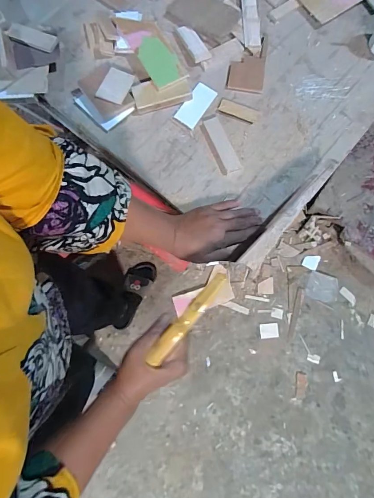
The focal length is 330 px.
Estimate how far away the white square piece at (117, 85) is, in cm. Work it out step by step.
Edge pixels: (123, 70), (108, 101)
Actual size ≈ 6.2 cm
Size in the image = sqrt((123 - 108)^2 + (101 - 70)^2) = 34 px
Distance = focal length * actual size / size in the image = 330 * 6.2 / 34 = 60.2 cm
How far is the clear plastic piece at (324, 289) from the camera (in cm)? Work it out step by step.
Edge pixels: (306, 282), (338, 293)
Actual size ≈ 12.4 cm
Size in the image = sqrt((338 - 306)^2 + (293 - 282)^2) = 34 px
Distance = focal length * actual size / size in the image = 330 * 12.4 / 34 = 120.4 cm
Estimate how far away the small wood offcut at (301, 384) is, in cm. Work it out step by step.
Edge pixels: (301, 372), (301, 400)
Actual size ≈ 9.6 cm
Size in the image = 400 - 372 = 28 px
Distance = focal length * actual size / size in the image = 330 * 9.6 / 28 = 113.1 cm
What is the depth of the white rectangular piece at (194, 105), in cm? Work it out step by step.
Edge pixels: (209, 87), (182, 124)
Actual size ≈ 8.5 cm
Size in the image = sqrt((209 - 182)^2 + (124 - 87)^2) = 46 px
Distance = focal length * actual size / size in the image = 330 * 8.5 / 46 = 61.0 cm
